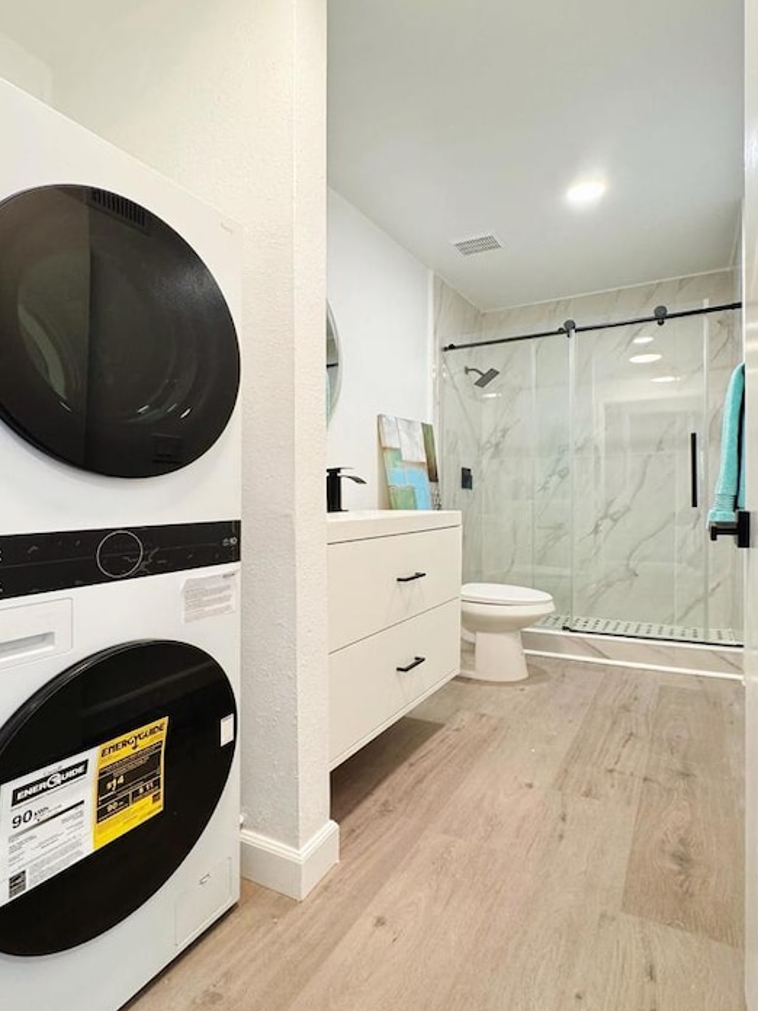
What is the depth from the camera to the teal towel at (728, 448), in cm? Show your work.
Edge pixels: (743, 363), (720, 526)
Real span across the view ≈ 31.9 cm
Span in the image = √((743 − 720)² + (526 − 363)²) = 165 px
Focal length ≈ 610 px
Depth = focal length × real span ÷ span in the image = 610 × 31.9 ÷ 165 = 117.9 cm
